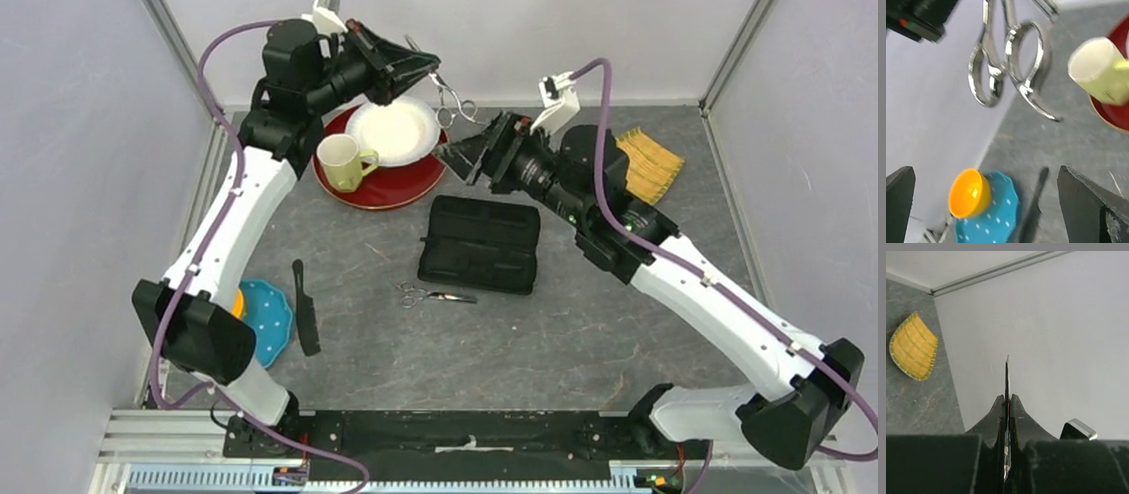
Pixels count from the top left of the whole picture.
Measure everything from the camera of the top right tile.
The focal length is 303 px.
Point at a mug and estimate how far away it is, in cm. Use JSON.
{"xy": [1106, 69], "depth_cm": 46.9}
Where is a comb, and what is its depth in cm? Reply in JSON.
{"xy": [1030, 220], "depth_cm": 59.4}
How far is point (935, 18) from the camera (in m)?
0.192
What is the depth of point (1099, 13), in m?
0.704
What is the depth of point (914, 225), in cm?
81.7
